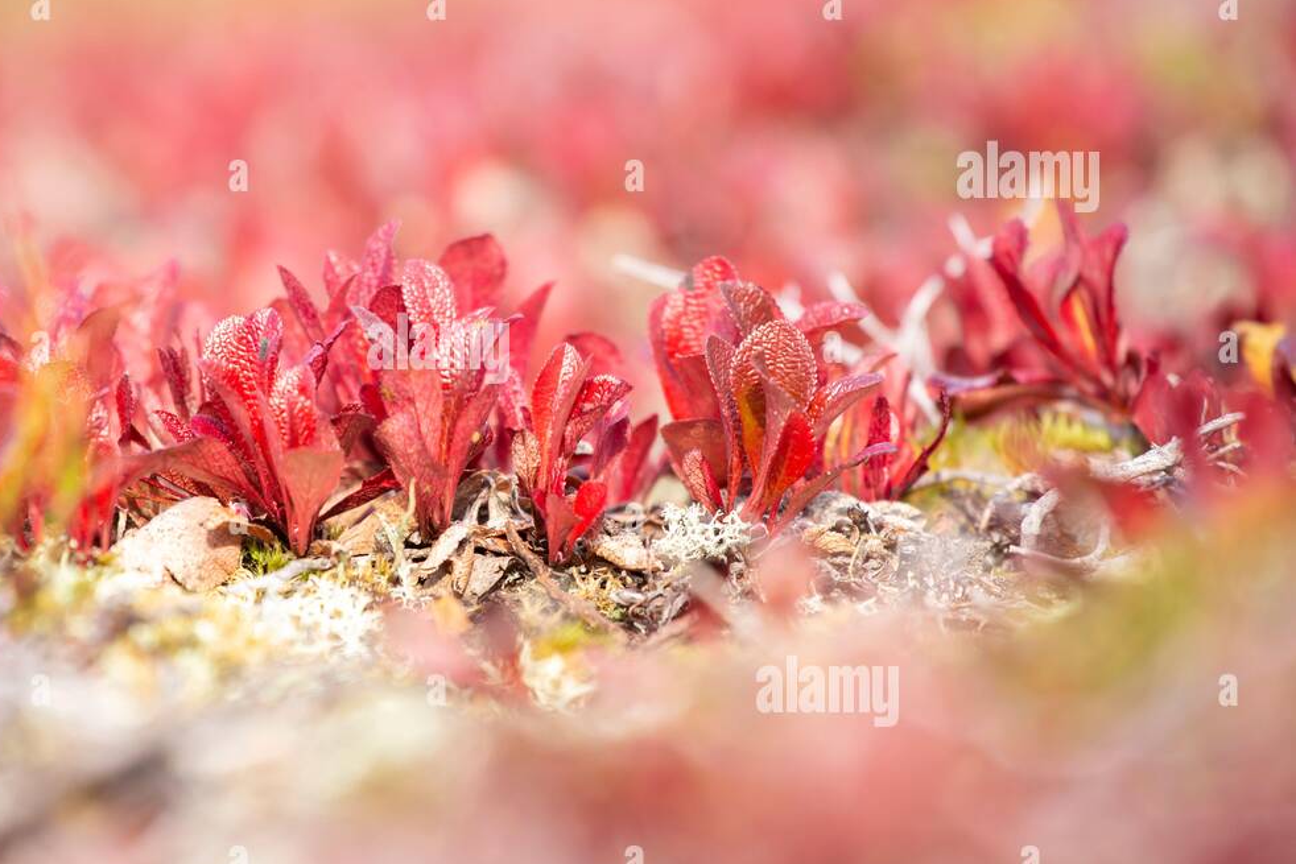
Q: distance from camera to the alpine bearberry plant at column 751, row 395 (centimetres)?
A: 40.3 centimetres.
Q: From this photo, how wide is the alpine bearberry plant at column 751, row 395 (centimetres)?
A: 3.9 centimetres.
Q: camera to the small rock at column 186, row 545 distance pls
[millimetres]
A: 408 millimetres.
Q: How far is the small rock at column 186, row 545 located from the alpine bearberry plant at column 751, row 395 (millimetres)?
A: 103 millimetres.
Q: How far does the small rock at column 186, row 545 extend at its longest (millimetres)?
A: 22 millimetres.
